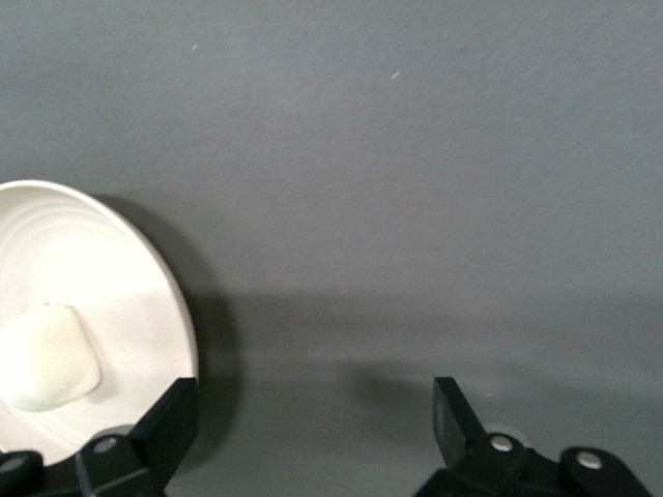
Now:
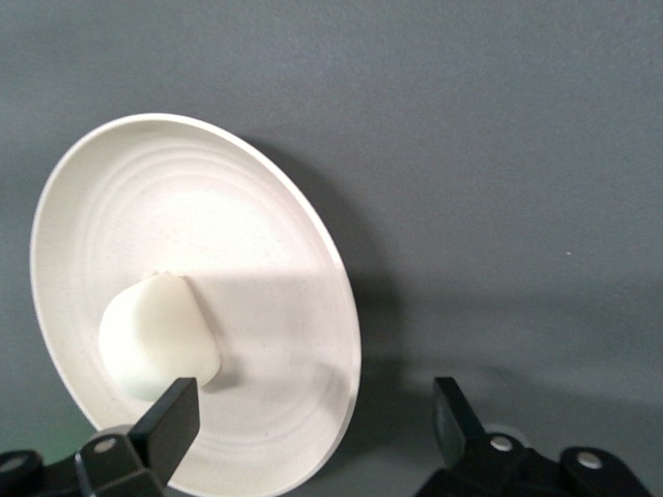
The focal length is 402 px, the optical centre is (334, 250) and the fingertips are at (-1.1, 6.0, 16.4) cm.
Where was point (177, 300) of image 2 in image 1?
[64, 326]
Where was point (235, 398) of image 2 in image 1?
[115, 406]
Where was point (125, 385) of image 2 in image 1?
[17, 401]
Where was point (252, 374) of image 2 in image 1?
[127, 385]
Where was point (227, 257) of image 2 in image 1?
[104, 290]
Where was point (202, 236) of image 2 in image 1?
[84, 273]
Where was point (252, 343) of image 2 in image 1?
[126, 359]
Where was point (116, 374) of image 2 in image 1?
[8, 391]
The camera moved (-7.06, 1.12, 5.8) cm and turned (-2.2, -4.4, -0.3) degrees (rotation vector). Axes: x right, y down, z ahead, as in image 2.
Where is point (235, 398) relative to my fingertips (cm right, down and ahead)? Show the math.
In image 1: (115, 406)
Lens distortion: small
With the camera's turn undone = (115, 406) rotated by (2.2, 4.4, 0.3) degrees = (155, 382)
Parallax in x = 155 − 235 = -80 px
Pixels from centre = 155 − 334 = -179 px
Depth = (focal length × move right − pixels from centre × move ahead) ÷ parallax = (402 × (-7.06) − (-179) × 5.8) ÷ (-80) = (-2838.12 − (-1038.2)) ÷ (-80) = -1799.92 ÷ (-80) = 22.5 cm
Right of the camera = (x − centre x) × depth ÷ focal length = (235 − 334) × 22.5 ÷ 402 = -5.5 cm
Down from the camera = (y − centre y) × depth ÷ focal length = (398 − 250) × 22.5 ÷ 402 = 8.3 cm
Offset = (right, down, depth) − fingertips = (-5.5, 8.3, 22.5) − (-1.1, 6.0, 16.4) = (-4.4, 2.3, 6.1) cm
Between the fingers? no
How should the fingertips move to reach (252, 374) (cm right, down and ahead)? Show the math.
In image 1: (127, 385)
Lens distortion: small
With the camera's turn undone = (127, 385) rotated by (2.2, 4.4, 0.3) degrees = (166, 363)
Parallax in x = 166 − 252 = -86 px
Pixels from centre = 166 − 334 = -168 px
Depth = (focal length × move right − pixels from centre × move ahead) ÷ parallax = (402 × (-7.06) − (-168) × 5.8) ÷ (-86) = (-2838.12 − (-974.4)) ÷ (-86) = -1863.72 ÷ (-86) = 21.7 cm
Right of the camera = (x − centre x) × depth ÷ focal length = (252 − 334) × 21.7 ÷ 402 = -4.4 cm
Down from the camera = (y − centre y) × depth ÷ focal length = (374 − 250) × 21.7 ÷ 402 = 6.7 cm
Offset = (right, down, depth) − fingertips = (-4.4, 6.7, 21.7) − (-1.1, 6.0, 16.4) = (-3.3, 0.7, 5.3) cm
Between the fingers? no
